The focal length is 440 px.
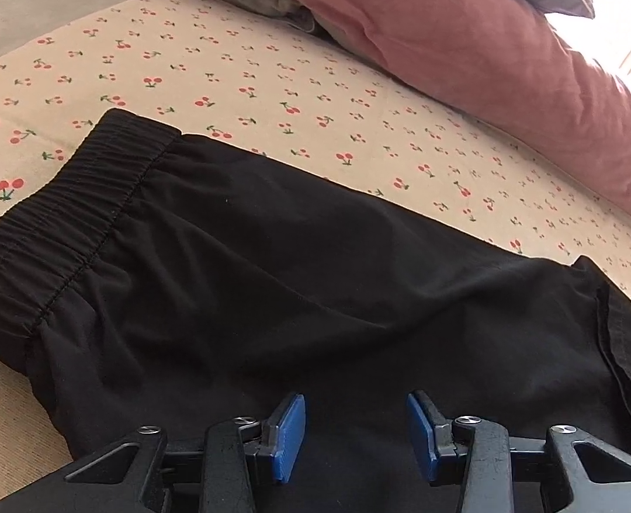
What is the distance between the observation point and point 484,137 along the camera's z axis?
0.490 metres

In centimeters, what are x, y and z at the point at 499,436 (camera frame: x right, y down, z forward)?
(4.1, 4.0, 8.6)

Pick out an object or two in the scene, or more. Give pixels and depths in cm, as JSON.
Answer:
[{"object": "leg hems", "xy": [626, 360], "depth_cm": 23.6}, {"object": "rumpled pink duvet", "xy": [474, 27], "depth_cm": 42.2}, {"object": "cherry-print bed sheet", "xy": [241, 68], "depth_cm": 35.7}, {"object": "elastic waistband", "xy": [65, 225], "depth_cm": 14.2}]

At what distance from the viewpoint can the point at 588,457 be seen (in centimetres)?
7.4

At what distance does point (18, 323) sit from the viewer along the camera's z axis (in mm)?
108

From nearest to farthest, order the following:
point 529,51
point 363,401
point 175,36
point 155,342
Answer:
point 155,342, point 363,401, point 175,36, point 529,51

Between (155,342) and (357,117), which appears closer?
(155,342)

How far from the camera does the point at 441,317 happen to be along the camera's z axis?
0.203 metres

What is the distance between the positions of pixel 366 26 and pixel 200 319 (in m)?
0.431

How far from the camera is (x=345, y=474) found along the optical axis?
138mm

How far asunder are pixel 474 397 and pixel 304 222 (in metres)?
0.108

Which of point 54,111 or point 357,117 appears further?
point 357,117

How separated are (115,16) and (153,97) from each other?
0.511ft

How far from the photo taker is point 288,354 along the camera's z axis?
164 mm

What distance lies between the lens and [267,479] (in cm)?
9.3

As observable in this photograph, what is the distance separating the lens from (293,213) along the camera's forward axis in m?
0.187

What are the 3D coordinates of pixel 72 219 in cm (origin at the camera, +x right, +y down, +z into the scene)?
(-9.1, -1.6, 14.6)

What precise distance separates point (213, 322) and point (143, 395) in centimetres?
3.8
